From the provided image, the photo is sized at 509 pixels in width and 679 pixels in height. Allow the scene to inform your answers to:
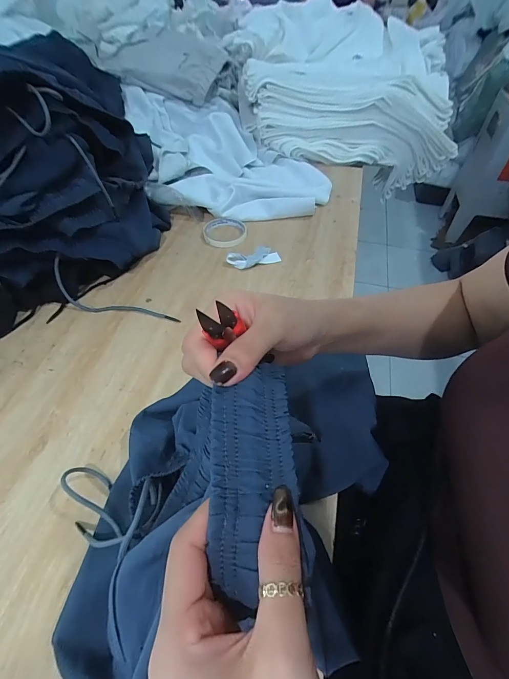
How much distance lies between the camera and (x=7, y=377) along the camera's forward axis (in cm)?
46.2

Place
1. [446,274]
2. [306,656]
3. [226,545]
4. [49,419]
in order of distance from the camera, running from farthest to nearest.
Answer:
[446,274]
[49,419]
[226,545]
[306,656]

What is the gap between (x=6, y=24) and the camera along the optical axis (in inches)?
26.76

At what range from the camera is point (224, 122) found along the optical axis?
0.822m

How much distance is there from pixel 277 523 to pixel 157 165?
0.741m

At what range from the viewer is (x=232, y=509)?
0.161 metres

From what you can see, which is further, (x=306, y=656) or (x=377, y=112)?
(x=377, y=112)

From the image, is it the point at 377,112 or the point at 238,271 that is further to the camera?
the point at 377,112

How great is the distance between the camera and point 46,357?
48.4 centimetres

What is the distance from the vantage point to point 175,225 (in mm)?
698

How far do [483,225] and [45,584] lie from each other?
223.8 cm

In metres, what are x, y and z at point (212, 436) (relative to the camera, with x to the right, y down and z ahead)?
(-0.022, 0.051, 0.173)

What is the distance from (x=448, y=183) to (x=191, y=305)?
2.141 meters

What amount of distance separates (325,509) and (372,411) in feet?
0.422

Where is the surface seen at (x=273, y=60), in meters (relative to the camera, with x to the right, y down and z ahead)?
(0.051, -0.742, 0.879)

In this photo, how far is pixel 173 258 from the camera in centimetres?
63.5

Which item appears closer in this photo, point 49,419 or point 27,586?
point 27,586

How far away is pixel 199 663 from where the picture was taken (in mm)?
125

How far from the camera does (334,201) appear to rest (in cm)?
76.1

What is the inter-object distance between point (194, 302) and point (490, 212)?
6.270ft

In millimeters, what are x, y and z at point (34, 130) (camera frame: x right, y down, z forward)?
(-289, -275, 434)

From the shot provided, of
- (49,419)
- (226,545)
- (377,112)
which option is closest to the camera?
(226,545)

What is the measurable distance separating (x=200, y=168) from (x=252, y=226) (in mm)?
194
